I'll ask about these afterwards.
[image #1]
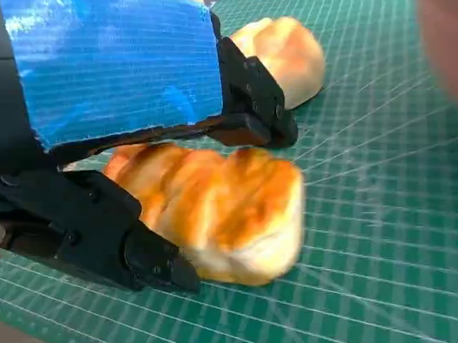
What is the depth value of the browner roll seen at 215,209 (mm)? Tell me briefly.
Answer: Around 136 mm.
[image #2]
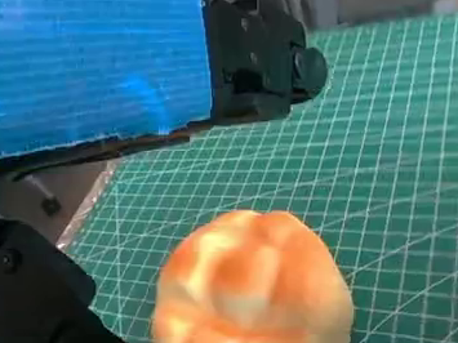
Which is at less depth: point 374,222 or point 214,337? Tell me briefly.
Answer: Going with point 214,337.
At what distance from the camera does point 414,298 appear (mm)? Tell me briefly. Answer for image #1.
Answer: About 128 mm.
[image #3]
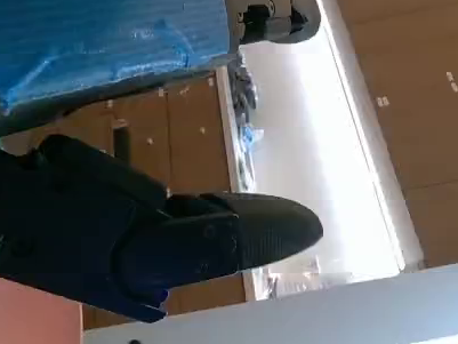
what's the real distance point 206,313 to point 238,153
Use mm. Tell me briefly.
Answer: It's about 1197 mm.
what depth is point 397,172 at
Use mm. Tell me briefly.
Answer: Approximately 1853 mm.
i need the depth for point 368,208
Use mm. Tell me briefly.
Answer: Roughly 2128 mm from the viewpoint.
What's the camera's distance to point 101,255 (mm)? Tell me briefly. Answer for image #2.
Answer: Roughly 273 mm from the viewpoint.
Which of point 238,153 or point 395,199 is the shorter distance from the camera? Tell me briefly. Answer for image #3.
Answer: Point 395,199 sits closer.
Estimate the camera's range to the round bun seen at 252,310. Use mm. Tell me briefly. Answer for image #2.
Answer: 166 mm.
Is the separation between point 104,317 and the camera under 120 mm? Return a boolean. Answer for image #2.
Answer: false
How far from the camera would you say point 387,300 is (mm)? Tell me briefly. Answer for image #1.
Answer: Estimated at 130 mm.
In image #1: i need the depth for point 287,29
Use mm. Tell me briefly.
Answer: 219 mm from the camera.
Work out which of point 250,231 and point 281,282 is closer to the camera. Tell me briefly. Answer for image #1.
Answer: Point 250,231, it seems.
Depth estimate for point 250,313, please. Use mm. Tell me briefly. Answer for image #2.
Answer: Around 166 mm.
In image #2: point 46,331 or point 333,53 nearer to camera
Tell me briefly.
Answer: The nearer one is point 46,331.
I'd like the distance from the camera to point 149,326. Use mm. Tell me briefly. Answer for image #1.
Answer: Roughly 146 mm from the viewpoint.
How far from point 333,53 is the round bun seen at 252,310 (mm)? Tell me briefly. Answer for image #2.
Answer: About 224 mm, straight-line.
